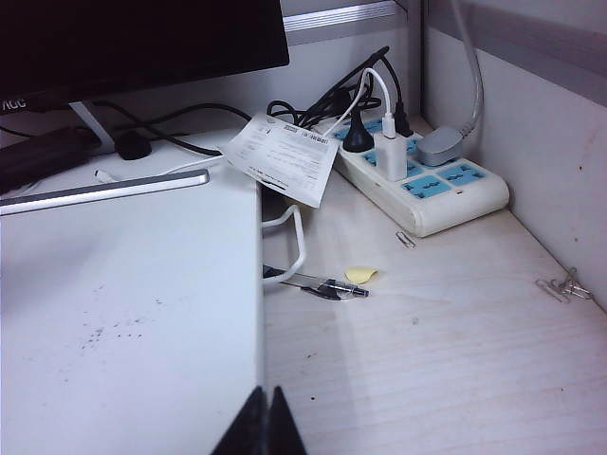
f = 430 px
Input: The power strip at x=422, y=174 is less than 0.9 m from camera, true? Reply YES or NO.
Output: YES.
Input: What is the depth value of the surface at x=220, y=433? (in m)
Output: 0.20
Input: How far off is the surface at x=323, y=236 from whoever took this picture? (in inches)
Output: 17
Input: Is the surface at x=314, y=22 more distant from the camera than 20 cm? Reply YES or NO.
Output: YES.
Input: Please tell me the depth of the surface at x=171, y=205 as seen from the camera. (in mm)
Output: 398
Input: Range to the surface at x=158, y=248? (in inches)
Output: 13
